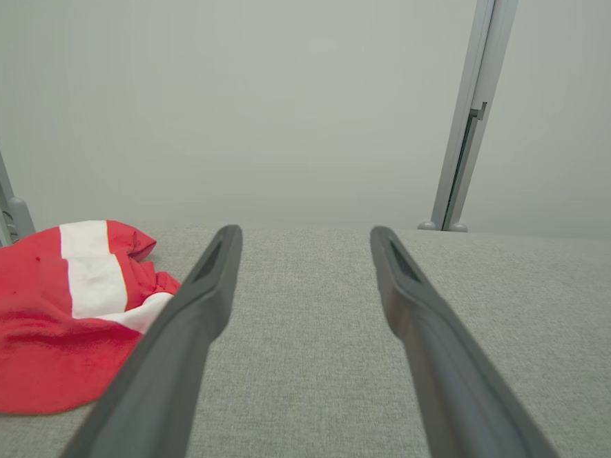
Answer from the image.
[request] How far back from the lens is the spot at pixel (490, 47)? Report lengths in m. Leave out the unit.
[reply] 0.581
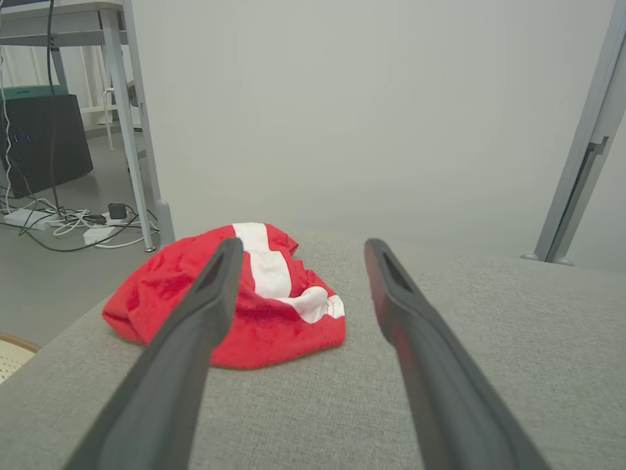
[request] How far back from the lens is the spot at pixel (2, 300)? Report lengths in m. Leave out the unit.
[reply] 0.916
